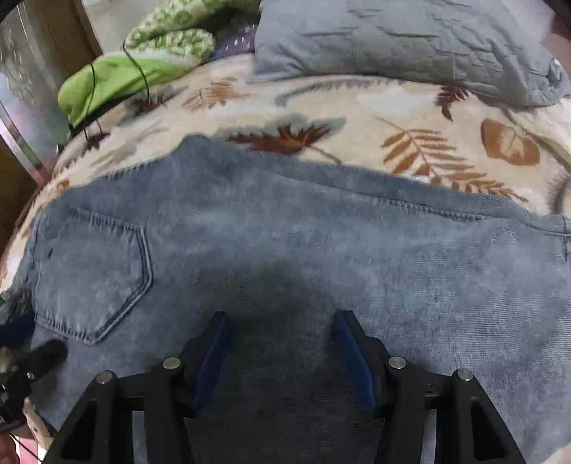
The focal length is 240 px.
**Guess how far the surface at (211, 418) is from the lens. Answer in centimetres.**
Around 8.6 cm.

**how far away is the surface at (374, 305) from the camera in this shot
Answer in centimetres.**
Around 11.2 cm.

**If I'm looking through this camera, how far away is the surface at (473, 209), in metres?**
Around 0.132 m.

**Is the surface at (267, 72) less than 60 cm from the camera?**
Yep.

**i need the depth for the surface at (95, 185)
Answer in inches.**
Around 7.2 in.

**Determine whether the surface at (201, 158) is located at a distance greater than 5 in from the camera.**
Yep.

